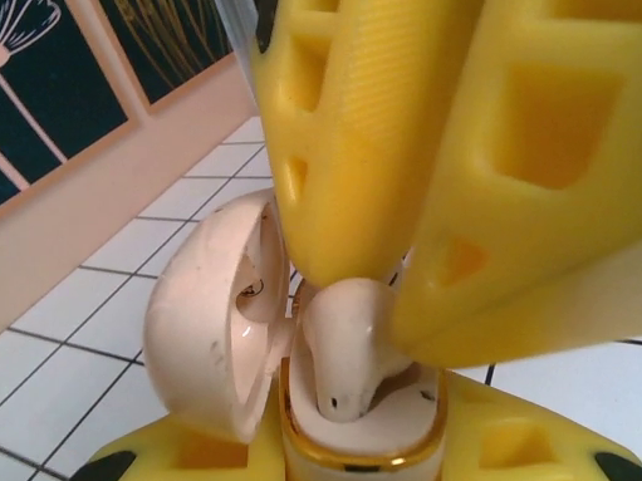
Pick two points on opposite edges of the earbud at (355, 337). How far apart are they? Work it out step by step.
Real size ≈ 1.6 cm
Endpoints: (344, 280), (369, 405)
Size in the image = √((369 − 344)² + (405 − 280)²) = 127 px
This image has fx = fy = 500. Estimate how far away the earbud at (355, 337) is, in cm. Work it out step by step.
Distance = focal length × real size / size in the image = 500 × 1.6 / 127 = 6.3 cm
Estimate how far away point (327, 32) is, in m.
0.066
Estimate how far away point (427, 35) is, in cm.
6.1
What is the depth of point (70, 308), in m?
0.531
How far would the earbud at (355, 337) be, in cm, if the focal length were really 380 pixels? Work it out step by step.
Distance = focal length × real size / size in the image = 380 × 1.6 / 127 = 4.8 cm
